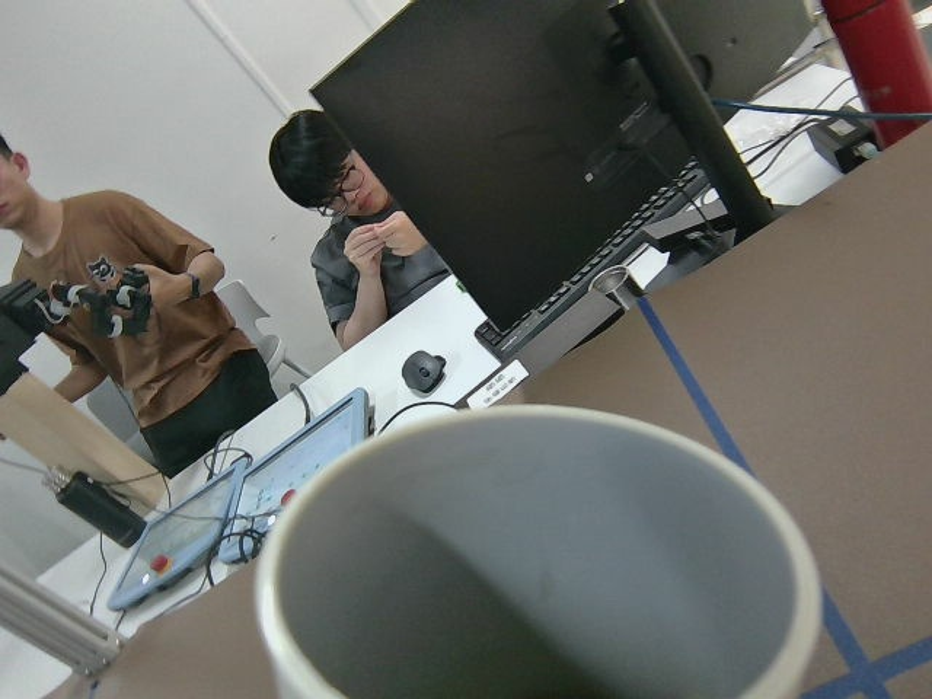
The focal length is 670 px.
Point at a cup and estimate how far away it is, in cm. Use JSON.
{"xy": [513, 552], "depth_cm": 15.3}
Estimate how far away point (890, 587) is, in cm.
34.0
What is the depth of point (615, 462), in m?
0.14
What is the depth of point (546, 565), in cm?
15.4
